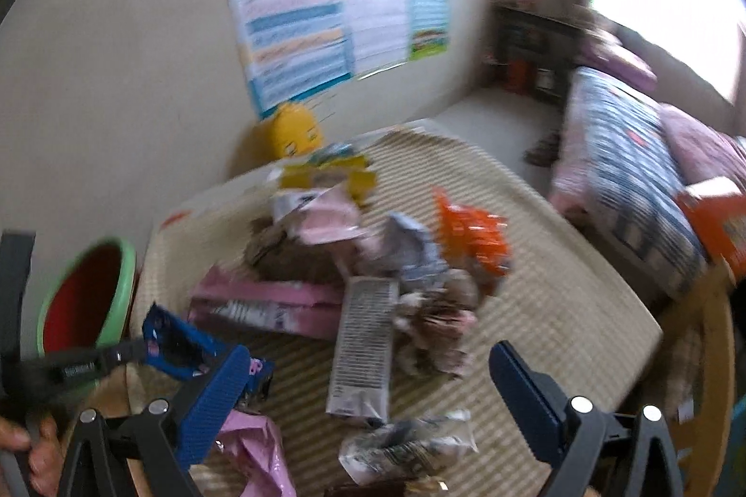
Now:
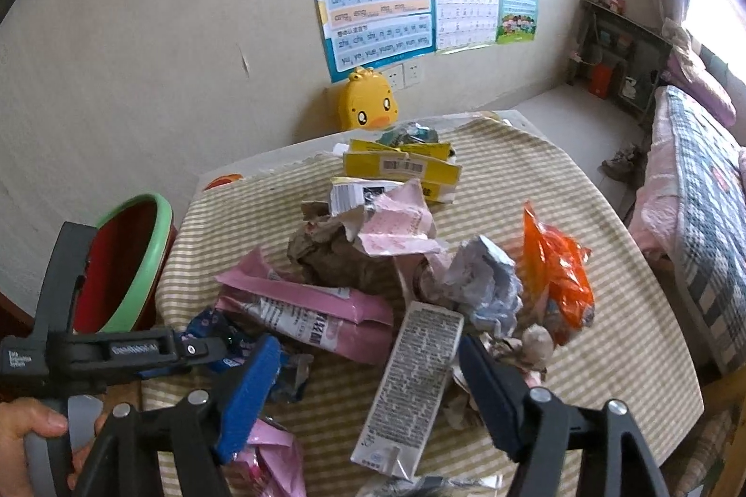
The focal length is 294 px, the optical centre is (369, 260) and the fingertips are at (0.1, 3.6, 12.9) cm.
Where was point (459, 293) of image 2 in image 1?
[388, 262]
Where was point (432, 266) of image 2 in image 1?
[364, 250]
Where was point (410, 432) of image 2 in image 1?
[370, 376]
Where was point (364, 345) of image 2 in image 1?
[320, 323]
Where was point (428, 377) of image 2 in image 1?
[376, 330]
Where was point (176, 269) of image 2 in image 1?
[146, 295]
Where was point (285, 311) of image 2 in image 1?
[251, 307]
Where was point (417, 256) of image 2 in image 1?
[350, 242]
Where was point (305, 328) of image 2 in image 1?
[269, 318]
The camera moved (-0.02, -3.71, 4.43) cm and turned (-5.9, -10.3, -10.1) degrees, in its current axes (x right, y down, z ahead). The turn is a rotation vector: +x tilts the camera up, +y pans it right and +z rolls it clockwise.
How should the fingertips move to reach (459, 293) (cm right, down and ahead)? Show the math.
In image 1: (388, 262)
Lens distortion: small
Without the rotation = (388, 262) rotated by (5.9, 10.3, 10.1) degrees = (444, 240)
Shift in y = 240 - 293 = -53 px
Pixels from centre = 240 - 260 = -20 px
Depth = (focal length × move down - pixels from centre × move ahead) / shift = (294 × (-3.71) - (-20) × 4.43) / (-53) = (-1090.74 - (-88.6)) / (-53) = -1002.14 / (-53) = 18.9 cm
Right of the camera ≈ 6.0 cm
Down from the camera ≈ 2.3 cm
Offset = (right, down, depth) - fingertips = (6.0, 2.3, 18.9) - (0.1, 3.6, 12.9) = (5.9, -1.3, 6.0) cm
Between the fingers? no
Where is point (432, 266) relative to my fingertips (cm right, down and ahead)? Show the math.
In image 1: (364, 250)
Lens distortion: small
Without the rotation = (364, 250) rotated by (5.9, 10.3, 10.1) degrees = (422, 223)
Shift in y = 223 - 266 = -43 px
Pixels from centre = 223 - 260 = -37 px
Depth = (focal length × move down - pixels from centre × move ahead) / shift = (294 × (-3.71) - (-37) × 4.43) / (-43) = (-1090.74 - (-163.91)) / (-43) = -926.83 / (-43) = 21.6 cm
Right of the camera = (x - centre x) × depth / focal length = (432 - 369) × 21.6 / 294 = 4.6 cm
Down from the camera = (y - centre y) × depth / focal length = (266 - 260) × 21.6 / 294 = 0.4 cm
Offset = (right, down, depth) - fingertips = (4.6, 0.4, 21.6) - (0.1, 3.6, 12.9) = (4.5, -3.2, 8.7) cm
Between the fingers? no
